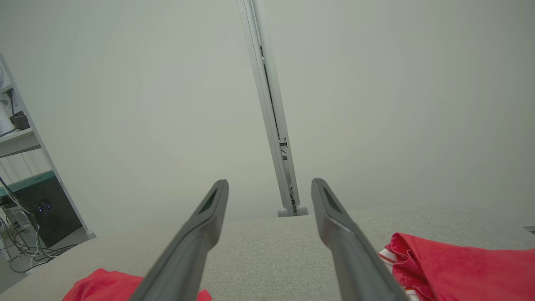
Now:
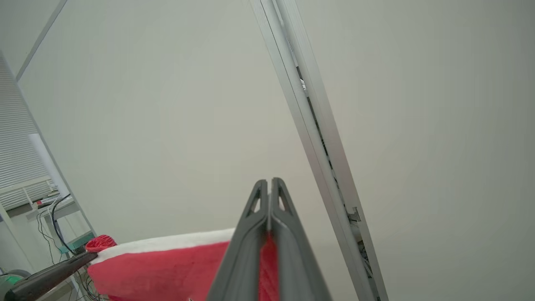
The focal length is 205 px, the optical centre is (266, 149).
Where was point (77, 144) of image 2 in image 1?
[56, 80]
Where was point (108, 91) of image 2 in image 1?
[101, 34]
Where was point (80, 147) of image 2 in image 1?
[59, 83]
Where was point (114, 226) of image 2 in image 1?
[87, 159]
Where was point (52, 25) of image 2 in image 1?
out of view
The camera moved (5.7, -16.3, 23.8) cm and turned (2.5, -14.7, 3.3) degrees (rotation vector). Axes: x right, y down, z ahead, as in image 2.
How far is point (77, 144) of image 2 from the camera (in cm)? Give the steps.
In image 1: (56, 80)
Lens distortion: too large to triangulate
Depth by eye ≈ 67.5 cm
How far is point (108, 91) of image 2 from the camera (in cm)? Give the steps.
In image 1: (101, 34)
Lens distortion: too large to triangulate
Depth by eye ≈ 56.1 cm
